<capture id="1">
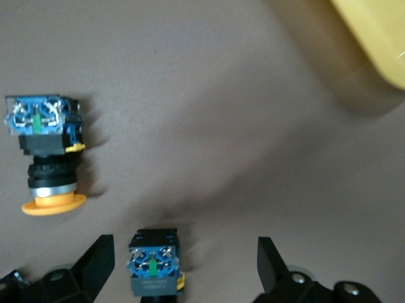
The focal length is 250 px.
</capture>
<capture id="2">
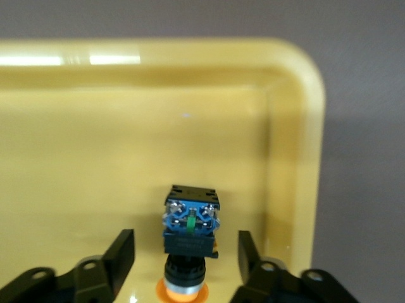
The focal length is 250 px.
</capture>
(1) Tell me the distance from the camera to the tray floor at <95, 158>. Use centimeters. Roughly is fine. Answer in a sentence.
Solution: From the viewpoint of this photo, the tray floor at <95, 158> is 18 cm away.
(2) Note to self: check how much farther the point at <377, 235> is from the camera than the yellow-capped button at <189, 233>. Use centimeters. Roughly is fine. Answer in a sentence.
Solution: How much farther the point at <377, 235> is than the yellow-capped button at <189, 233> from the camera: 4 cm.
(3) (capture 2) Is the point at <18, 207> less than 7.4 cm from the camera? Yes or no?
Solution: no
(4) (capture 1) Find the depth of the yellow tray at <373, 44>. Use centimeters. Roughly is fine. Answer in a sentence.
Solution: The yellow tray at <373, 44> is at a depth of 15 cm.
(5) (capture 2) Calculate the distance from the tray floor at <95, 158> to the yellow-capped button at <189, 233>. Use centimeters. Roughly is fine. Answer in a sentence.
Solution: The real-world distance between the tray floor at <95, 158> and the yellow-capped button at <189, 233> is approximately 9 cm.
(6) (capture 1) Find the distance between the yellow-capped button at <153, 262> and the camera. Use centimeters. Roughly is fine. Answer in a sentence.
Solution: Relative to the camera, the yellow-capped button at <153, 262> sits at a depth of 17 cm.
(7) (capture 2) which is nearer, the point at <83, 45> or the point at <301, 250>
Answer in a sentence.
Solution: Of the point at <83, 45> and the point at <301, 250>, nearest the camera position is the point at <83, 45>.
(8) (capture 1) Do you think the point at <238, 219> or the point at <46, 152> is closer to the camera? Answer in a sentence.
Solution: Between the point at <238, 219> and the point at <46, 152>, the one that comes first in depth is the point at <46, 152>.
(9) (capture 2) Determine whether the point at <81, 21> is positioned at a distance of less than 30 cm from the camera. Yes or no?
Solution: yes
